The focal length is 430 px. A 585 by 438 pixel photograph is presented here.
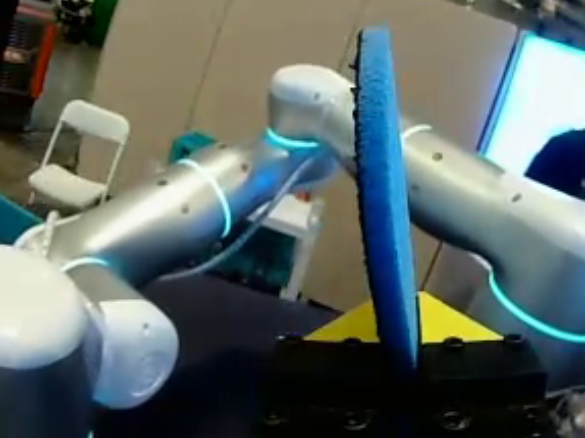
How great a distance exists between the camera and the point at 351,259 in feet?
7.51

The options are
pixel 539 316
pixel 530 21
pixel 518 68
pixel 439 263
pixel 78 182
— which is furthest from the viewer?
pixel 530 21

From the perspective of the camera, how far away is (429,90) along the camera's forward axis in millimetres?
1997

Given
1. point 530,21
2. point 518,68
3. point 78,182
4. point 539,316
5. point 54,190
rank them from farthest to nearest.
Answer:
point 530,21 → point 78,182 → point 54,190 → point 518,68 → point 539,316

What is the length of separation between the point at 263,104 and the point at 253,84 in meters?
0.12

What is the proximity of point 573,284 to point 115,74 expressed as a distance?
8.696ft

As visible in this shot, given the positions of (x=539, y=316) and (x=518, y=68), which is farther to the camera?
(x=518, y=68)

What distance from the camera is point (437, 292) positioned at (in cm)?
226.9

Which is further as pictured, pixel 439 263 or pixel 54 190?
pixel 439 263

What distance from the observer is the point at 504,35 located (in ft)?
5.88

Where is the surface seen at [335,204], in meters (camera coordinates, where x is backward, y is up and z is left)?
(-2.227, 0.074, -0.221)

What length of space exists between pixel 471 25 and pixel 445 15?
0.478 feet

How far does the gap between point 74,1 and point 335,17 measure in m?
5.76

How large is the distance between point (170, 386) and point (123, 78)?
7.076ft

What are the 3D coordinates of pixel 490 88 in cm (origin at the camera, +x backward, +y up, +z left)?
(-189.3, 63.4, -96.8)

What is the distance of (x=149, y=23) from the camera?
229.0 centimetres

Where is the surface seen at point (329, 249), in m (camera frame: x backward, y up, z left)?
(-2.306, -0.163, -0.192)

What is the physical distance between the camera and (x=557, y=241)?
0.969 feet

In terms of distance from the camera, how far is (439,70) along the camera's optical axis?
1953 millimetres

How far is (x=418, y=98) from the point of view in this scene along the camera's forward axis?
6.642 feet

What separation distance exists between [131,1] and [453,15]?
74.95 inches

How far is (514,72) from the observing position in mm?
1685
